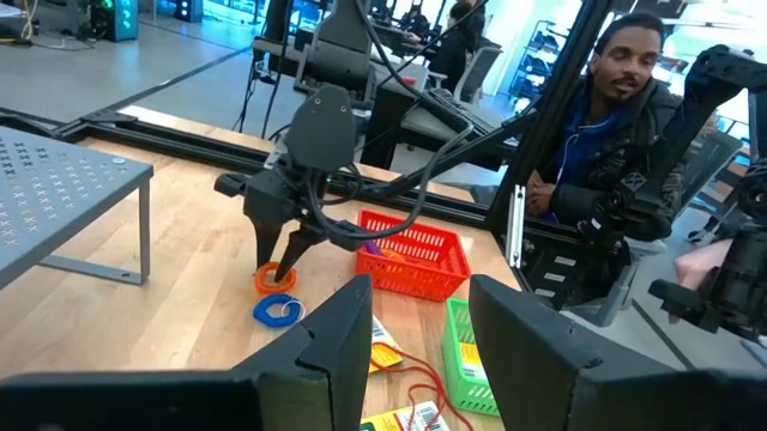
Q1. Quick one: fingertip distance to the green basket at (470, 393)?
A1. about 29.8 cm

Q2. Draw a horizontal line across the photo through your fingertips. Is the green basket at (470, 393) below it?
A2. yes

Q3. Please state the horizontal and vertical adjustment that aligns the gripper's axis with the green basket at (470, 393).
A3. right 6.7 cm, down 22.1 cm

